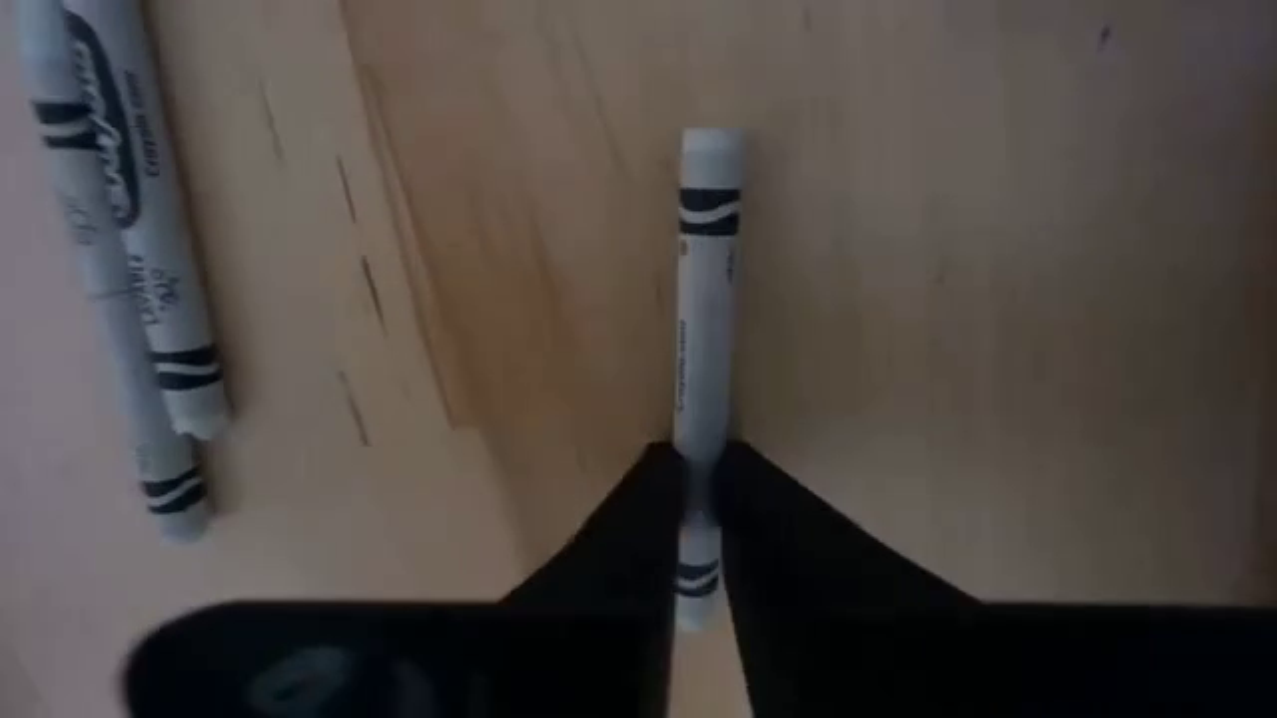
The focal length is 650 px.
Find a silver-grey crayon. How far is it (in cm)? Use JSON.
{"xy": [703, 318], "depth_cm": 9.5}
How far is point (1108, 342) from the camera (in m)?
0.099
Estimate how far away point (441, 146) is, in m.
0.097
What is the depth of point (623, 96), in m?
0.093
